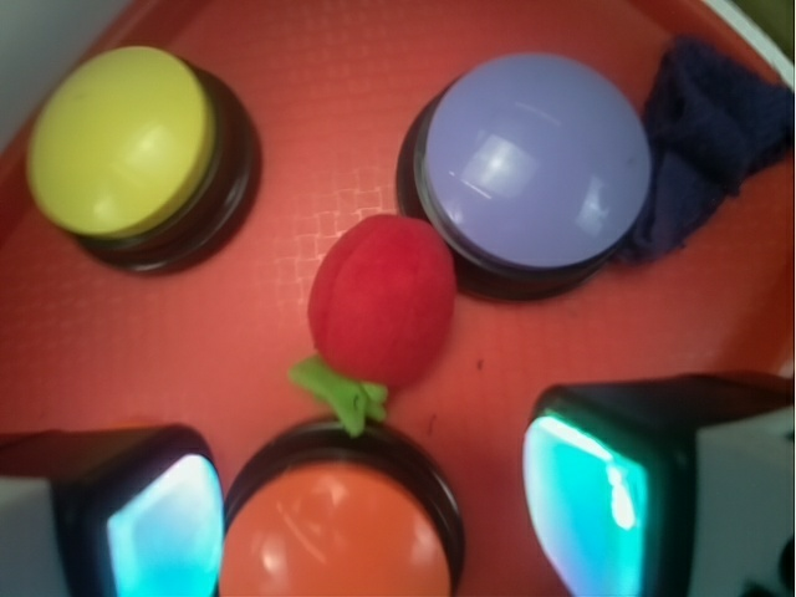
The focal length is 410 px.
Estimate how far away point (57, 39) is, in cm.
16.8
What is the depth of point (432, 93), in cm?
16.5
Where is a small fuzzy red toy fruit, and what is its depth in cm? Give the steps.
Pixel: (382, 295)
Edges: (341, 375), (428, 224)
Apparent span = √((428 − 341)² + (375 − 224)²) = 174 px
True span ≈ 5.4 cm
Depth = focal length × true span ÷ apparent span = 410 × 5.4 ÷ 174 = 12.7 cm
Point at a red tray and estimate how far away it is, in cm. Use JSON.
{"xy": [106, 347], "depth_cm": 16.2}
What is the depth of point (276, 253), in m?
0.16
